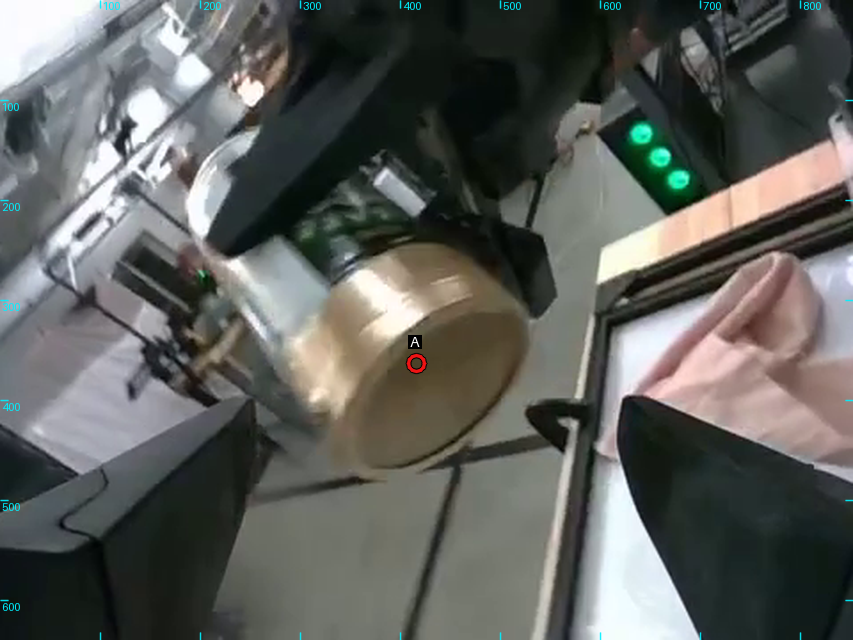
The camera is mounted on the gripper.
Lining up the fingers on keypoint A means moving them 5 mm left and 3 mm up.
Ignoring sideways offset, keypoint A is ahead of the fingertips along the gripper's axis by 22 mm.
